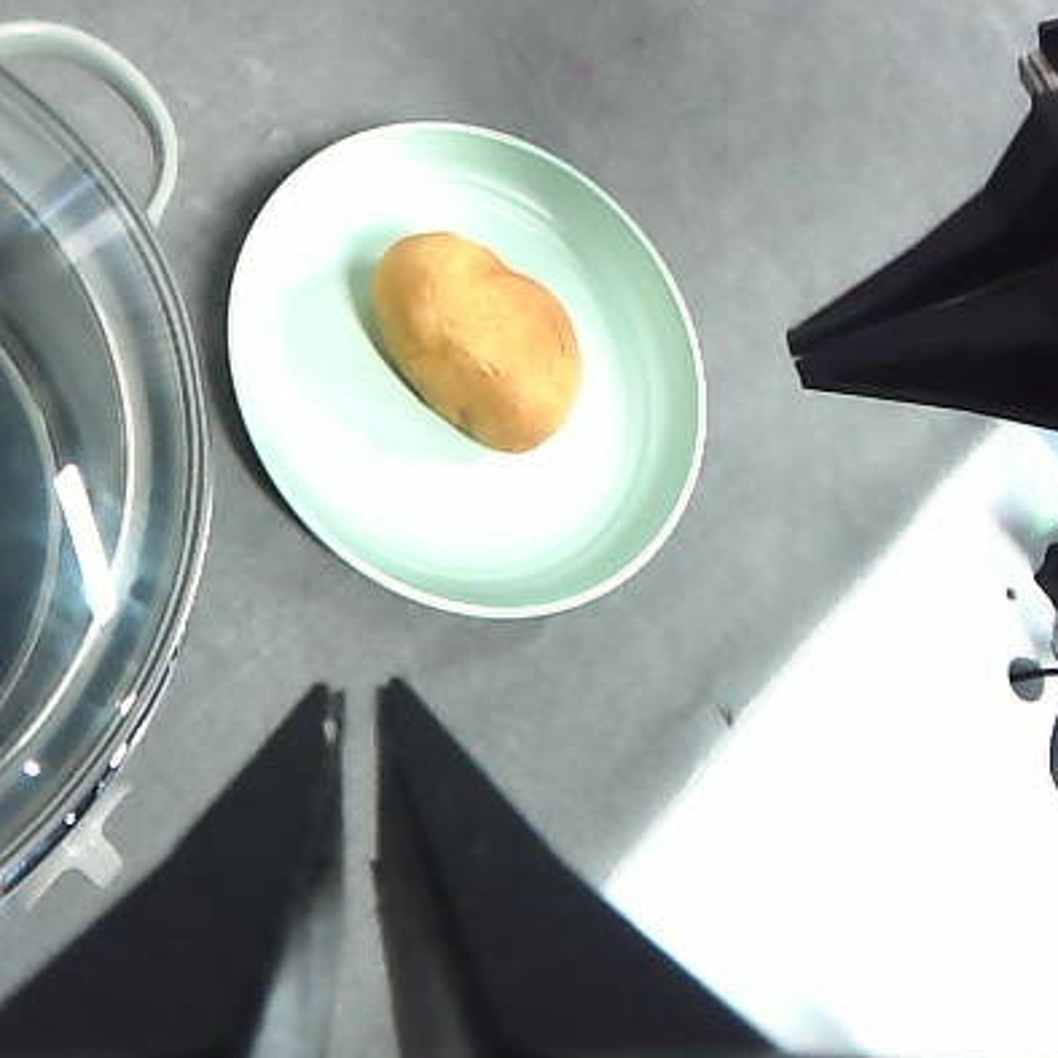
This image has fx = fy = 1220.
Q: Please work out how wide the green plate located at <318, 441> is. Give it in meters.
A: Around 0.202 m, I'd say.
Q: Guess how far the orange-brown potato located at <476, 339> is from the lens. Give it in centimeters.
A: 44.9 cm or so.
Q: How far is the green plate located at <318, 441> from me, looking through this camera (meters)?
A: It's 0.467 m away.
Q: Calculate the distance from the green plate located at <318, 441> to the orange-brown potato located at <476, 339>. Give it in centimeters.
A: Looks like 7.3 cm.
